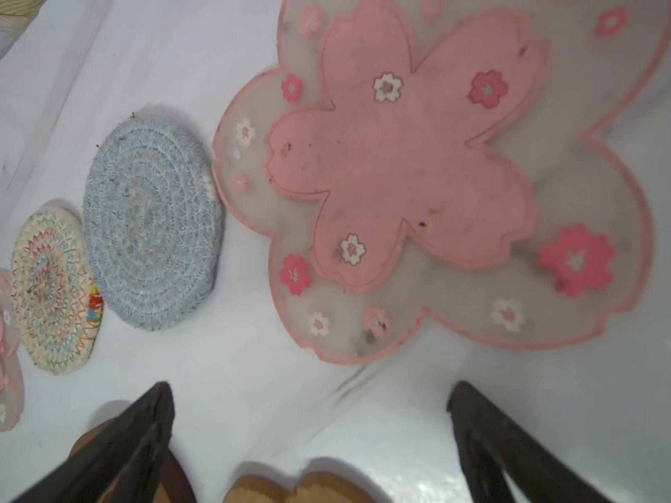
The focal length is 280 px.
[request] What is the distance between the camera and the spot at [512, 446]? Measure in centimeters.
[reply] I'd estimate 7.4 centimeters.
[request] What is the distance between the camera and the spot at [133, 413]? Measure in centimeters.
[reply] I'd estimate 7.4 centimeters.
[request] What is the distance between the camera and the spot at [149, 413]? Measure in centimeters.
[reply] I'd estimate 7.9 centimeters.
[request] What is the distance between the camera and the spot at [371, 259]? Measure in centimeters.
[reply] I'd estimate 10.9 centimeters.
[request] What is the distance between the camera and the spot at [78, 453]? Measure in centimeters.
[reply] I'd estimate 6.2 centimeters.
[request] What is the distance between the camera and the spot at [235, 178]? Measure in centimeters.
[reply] I'd estimate 12.5 centimeters.
